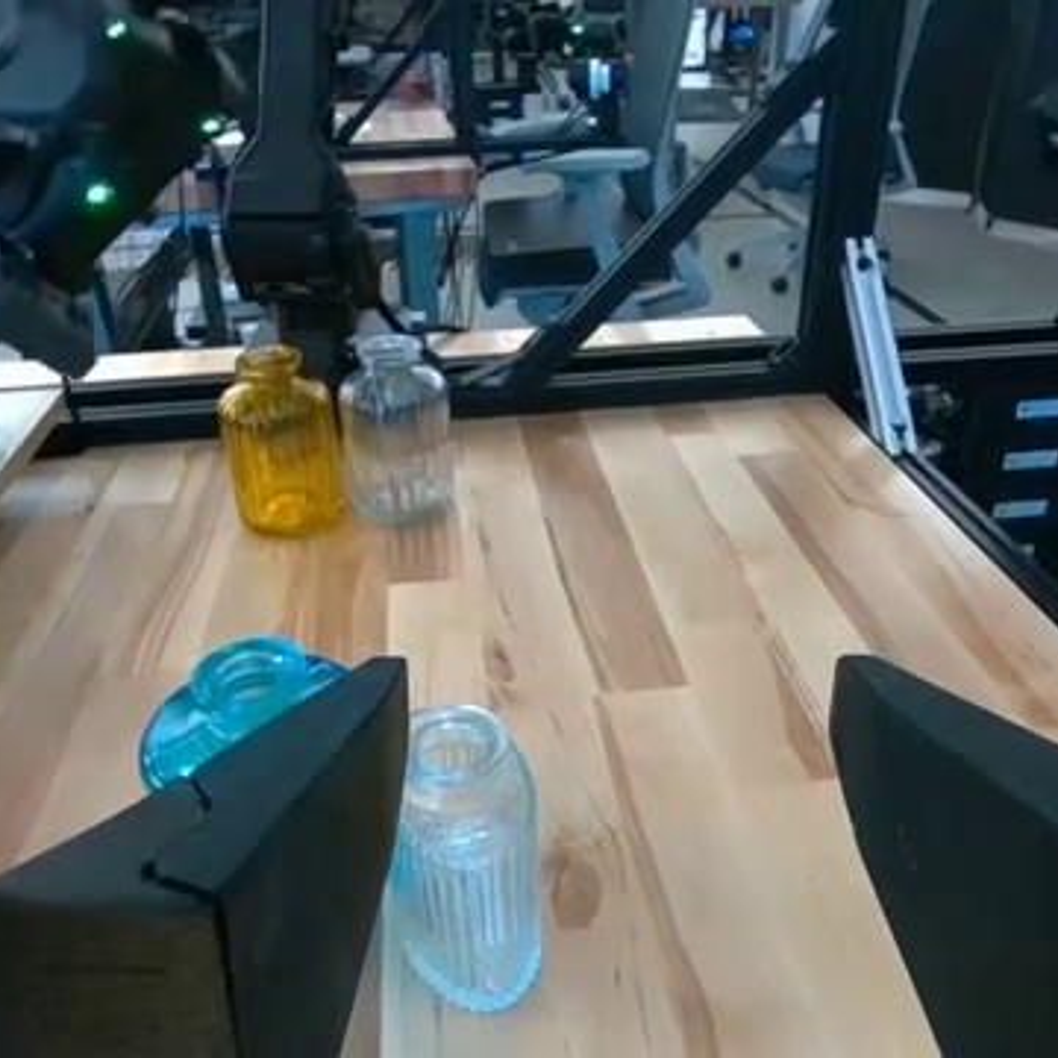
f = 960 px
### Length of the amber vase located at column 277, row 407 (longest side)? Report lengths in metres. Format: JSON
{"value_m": 0.103}

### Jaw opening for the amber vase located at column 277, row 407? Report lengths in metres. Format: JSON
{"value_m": 0.060}

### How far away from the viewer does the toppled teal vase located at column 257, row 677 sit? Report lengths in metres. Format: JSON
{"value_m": 0.285}

